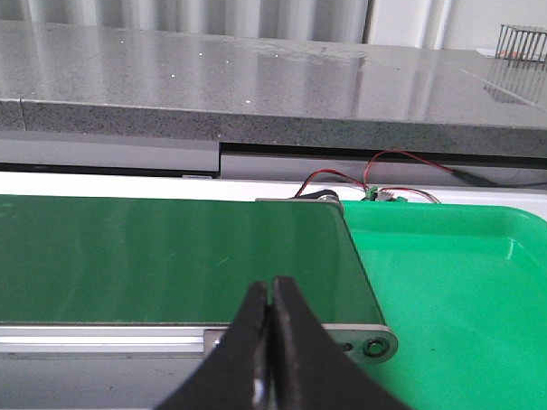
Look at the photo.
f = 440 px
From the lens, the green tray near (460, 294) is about 40.4 cm away.
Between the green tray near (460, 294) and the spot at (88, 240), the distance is 31.7 cm.
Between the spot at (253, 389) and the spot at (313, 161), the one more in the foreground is the spot at (253, 389).
